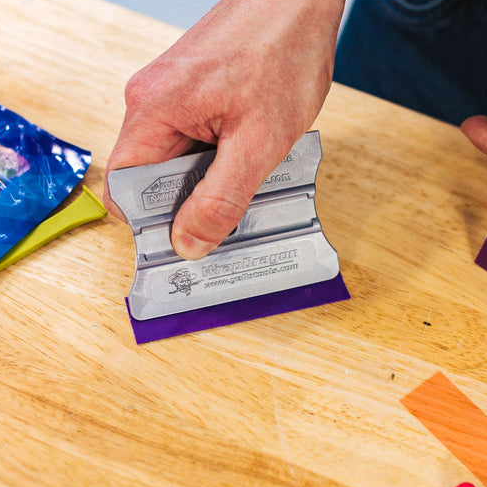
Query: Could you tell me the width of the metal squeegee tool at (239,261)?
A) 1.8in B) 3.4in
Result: B) 3.4in
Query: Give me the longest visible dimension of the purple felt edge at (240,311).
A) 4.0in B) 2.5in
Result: A) 4.0in
